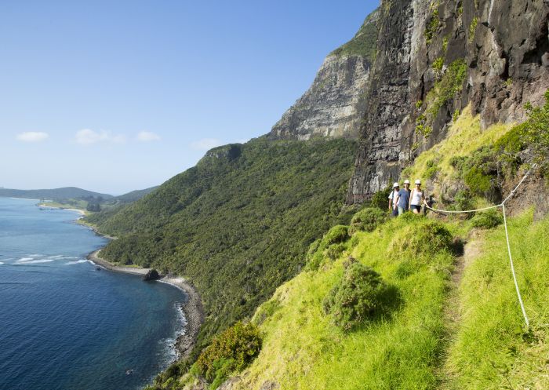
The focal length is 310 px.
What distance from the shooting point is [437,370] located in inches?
227

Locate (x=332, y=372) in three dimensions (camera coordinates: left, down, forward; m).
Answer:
(-1.39, 4.28, 7.59)

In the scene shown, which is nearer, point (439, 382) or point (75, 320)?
point (439, 382)

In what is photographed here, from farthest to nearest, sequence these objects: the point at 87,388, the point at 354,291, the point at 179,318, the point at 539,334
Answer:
the point at 179,318, the point at 87,388, the point at 354,291, the point at 539,334

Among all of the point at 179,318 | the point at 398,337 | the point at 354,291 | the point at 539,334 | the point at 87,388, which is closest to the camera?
the point at 539,334

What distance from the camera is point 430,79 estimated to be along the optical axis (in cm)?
3466

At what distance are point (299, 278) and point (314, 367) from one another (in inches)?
326

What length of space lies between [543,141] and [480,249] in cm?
347

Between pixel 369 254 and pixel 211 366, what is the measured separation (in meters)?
8.97

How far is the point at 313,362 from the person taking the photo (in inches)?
341

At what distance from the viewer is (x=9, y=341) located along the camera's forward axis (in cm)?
6116

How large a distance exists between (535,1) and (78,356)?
7667 cm

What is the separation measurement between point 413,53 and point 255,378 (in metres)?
47.0

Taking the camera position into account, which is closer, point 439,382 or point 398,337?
point 439,382

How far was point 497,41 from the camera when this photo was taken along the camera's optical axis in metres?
16.8

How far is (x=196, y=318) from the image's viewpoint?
7900 cm

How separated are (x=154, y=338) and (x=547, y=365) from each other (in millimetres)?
76615

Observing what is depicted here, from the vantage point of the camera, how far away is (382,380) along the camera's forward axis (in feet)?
19.1

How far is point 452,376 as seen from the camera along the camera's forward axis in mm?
5449

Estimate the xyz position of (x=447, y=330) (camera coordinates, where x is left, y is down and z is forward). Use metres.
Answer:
(-3.64, 2.86, 6.61)

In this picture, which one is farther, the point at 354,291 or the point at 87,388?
the point at 87,388

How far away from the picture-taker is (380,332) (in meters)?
7.77

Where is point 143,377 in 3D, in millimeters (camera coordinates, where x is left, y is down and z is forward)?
(22826, 31615, 54562)
